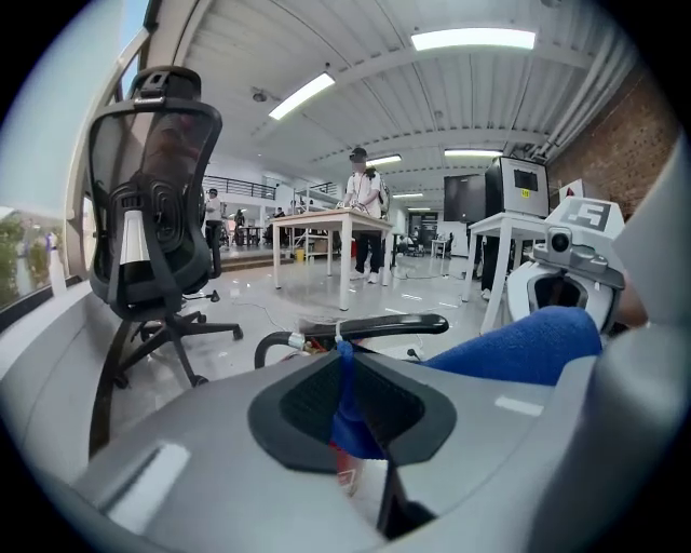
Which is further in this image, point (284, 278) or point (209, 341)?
point (284, 278)

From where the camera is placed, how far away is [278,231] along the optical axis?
5.280 ft

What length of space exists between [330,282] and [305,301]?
70.1 cm

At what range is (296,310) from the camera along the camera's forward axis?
1214 millimetres

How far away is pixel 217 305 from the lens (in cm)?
116.9

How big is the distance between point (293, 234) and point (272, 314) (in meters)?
3.412

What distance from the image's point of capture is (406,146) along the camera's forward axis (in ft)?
9.953

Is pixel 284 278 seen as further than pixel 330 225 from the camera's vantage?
Yes

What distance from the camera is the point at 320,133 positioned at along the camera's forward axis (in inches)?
108.21

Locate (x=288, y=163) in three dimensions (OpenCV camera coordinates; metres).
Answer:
(-1.566, -3.140, 3.997)

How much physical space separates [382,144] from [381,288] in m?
3.395

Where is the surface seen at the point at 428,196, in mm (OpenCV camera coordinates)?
(2960, -2748, 5061)

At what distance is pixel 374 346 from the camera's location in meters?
0.802

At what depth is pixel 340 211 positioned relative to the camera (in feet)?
3.601

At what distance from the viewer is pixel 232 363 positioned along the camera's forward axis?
601mm

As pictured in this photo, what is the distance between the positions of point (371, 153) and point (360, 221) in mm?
3531

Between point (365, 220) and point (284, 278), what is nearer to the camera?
point (365, 220)
